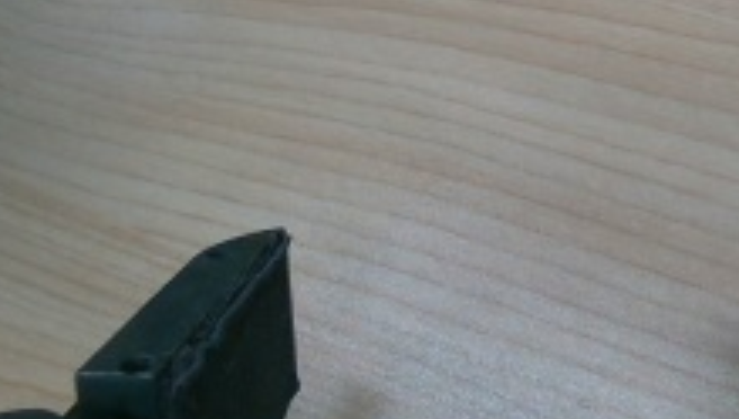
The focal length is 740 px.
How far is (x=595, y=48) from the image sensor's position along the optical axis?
0.142 meters

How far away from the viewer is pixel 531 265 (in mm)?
120

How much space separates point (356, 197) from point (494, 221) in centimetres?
2.6

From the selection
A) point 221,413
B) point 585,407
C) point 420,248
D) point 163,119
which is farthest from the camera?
point 163,119

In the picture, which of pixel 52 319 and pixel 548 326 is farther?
pixel 52 319

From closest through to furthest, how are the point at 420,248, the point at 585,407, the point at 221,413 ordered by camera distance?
the point at 221,413 < the point at 585,407 < the point at 420,248

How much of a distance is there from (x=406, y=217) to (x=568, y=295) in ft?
0.104

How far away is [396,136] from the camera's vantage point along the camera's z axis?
0.461 ft

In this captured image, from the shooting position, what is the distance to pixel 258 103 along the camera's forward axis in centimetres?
15.3

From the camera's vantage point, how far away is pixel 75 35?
175 mm

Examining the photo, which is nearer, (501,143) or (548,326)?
(548,326)

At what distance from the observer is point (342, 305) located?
124 millimetres

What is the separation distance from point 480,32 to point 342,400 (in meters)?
0.080

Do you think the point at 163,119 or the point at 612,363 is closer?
the point at 612,363

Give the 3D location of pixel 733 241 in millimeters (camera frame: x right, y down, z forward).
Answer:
(60, 5, 113)

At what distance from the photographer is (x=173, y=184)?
146mm

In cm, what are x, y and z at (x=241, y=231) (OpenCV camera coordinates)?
(-2.2, 0.4, 13.6)

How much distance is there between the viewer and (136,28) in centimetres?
17.2

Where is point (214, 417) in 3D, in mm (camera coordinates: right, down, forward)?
(-15, 20, 74)

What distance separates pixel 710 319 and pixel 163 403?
8.2 cm

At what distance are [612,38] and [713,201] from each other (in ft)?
0.137

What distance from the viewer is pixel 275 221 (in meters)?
0.136
